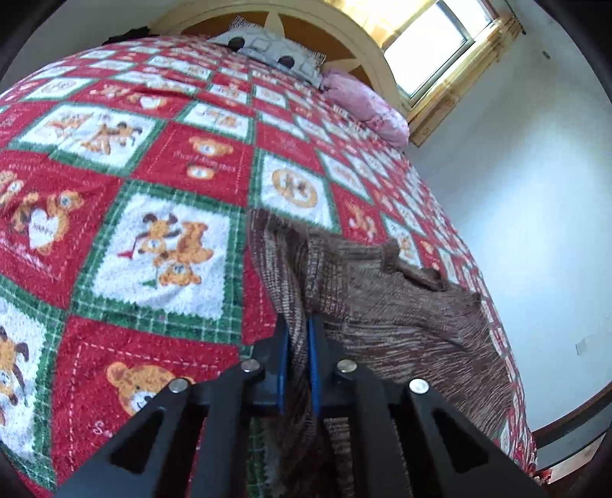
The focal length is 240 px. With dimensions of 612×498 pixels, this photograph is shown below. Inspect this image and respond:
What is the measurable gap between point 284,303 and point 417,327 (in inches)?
5.08

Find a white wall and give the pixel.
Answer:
(536,211)

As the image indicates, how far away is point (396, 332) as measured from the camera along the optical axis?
6.22 inches

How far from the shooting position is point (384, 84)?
115.4 cm

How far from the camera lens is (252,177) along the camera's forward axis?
188 mm

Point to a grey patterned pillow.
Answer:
[275, 50]

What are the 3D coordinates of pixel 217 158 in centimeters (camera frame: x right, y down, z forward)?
(-7.0, -8.8, 17.9)

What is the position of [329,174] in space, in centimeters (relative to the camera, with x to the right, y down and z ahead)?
(3.8, -10.9, 28.0)

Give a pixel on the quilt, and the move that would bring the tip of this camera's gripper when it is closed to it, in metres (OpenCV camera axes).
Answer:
[153, 249], offset (-0.080, -0.041, -0.020)

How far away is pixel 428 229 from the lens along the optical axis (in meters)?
0.47

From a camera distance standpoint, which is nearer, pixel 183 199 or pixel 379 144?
pixel 183 199

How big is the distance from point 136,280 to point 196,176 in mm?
94

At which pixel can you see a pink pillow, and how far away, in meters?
(363, 104), 0.965 meters

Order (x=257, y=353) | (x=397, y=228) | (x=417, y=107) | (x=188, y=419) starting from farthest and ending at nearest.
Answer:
(x=417, y=107), (x=397, y=228), (x=257, y=353), (x=188, y=419)

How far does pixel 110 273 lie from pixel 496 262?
1937 millimetres

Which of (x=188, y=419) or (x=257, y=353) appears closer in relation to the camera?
(x=188, y=419)

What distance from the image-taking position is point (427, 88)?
1203 mm

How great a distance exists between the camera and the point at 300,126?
389 millimetres

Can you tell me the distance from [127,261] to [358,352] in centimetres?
14.2

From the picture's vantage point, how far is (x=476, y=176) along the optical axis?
1487mm

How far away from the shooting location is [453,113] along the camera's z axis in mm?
1351
